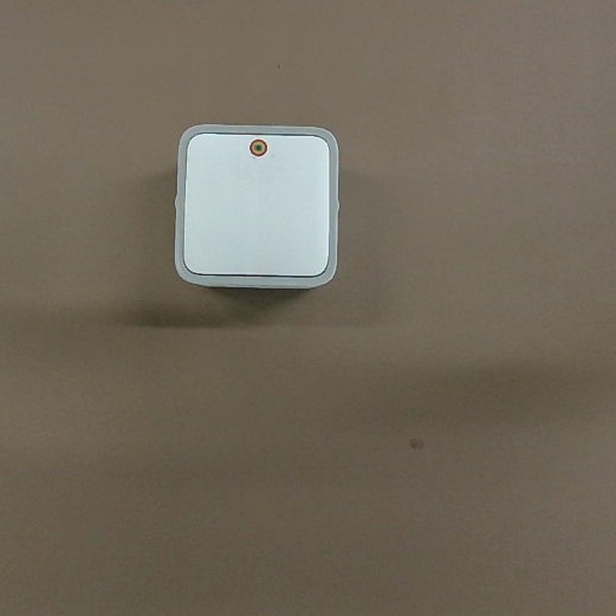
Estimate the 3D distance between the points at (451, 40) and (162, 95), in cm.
32.9
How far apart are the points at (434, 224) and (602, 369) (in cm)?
23.3
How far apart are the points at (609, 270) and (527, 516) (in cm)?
27.5
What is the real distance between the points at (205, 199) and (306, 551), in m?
0.381
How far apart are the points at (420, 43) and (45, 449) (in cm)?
59.9
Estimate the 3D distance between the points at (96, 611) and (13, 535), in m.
0.115
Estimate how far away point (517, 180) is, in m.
0.891
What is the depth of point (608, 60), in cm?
90.3
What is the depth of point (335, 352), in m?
0.861
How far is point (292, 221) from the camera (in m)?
0.755
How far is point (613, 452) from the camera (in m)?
0.853
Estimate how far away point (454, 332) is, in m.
0.864
